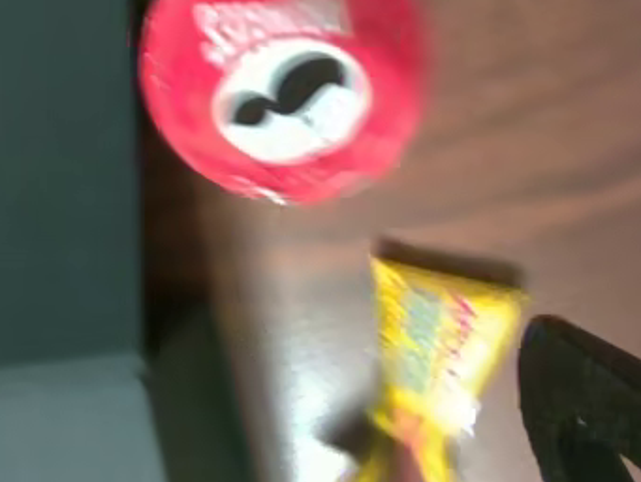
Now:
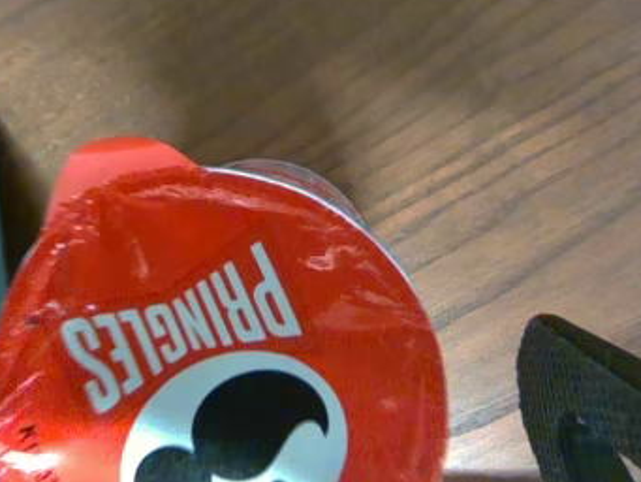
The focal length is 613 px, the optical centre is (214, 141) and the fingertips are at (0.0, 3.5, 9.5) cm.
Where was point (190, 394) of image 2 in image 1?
[270, 59]
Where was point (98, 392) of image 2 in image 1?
[211, 49]
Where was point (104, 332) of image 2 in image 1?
[220, 13]
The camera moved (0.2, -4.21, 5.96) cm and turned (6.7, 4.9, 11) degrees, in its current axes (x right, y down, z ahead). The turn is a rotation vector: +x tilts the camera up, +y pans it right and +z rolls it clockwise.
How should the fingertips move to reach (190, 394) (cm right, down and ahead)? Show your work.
In image 1: (270, 59)
Lens distortion: small
Without the rotation = (270, 59) rotated by (-6.7, -4.9, -11) degrees = (208, 127)
Shift in y = 127 - 394 = -267 px
Pixels from centre = 127 - 141 = -14 px
Depth = (focal length * move down - pixels from centre * move ahead) / shift = (613 * (-4.21) - (-14) * 5.96) / (-267) = (-2580.73 - (-83.44)) / (-267) = -2497.29 / (-267) = 9.4 cm
Right of the camera = (x - centre x) * depth / focal length = (190 - 214) * 9.4 / 613 = -0.4 cm
Down from the camera = (y - centre y) * depth / focal length = (394 - 141) * 9.4 / 613 = 3.9 cm
Offset = (right, down, depth) - fingertips = (-0.4, 3.9, 9.4) - (0.0, 3.5, 9.5) = (-0.4, 0.4, -0.1) cm
Between the fingers? yes
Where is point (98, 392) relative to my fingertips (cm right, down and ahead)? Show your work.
In image 1: (211, 49)
Lens distortion: small
Without the rotation = (211, 49) rotated by (-6.7, -4.9, -11) degrees = (148, 128)
Shift in y = 128 - 392 = -264 px
Pixels from centre = 128 - 141 = -13 px
Depth = (focal length * move down - pixels from centre * move ahead) / shift = (613 * (-4.21) - (-13) * 5.96) / (-264) = (-2580.73 - (-77.48)) / (-264) = -2503.25 / (-264) = 9.5 cm
Right of the camera = (x - centre x) * depth / focal length = (98 - 214) * 9.5 / 613 = -1.8 cm
Down from the camera = (y - centre y) * depth / focal length = (392 - 141) * 9.5 / 613 = 3.9 cm
Offset = (right, down, depth) - fingertips = (-1.8, 3.9, 9.5) - (0.0, 3.5, 9.5) = (-1.8, 0.4, 0.0) cm
Between the fingers? yes
